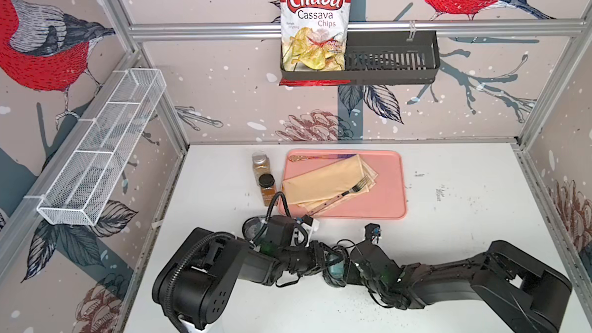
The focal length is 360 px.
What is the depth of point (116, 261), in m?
0.918
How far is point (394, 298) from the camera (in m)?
0.692
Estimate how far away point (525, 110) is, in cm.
118.0
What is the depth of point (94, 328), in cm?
83.0
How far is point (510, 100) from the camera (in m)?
1.154
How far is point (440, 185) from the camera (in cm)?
111.4
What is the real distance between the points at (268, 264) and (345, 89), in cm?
62.8
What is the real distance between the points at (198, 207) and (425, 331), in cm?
71.8
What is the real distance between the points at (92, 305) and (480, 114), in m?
1.220
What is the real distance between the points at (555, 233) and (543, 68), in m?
0.483
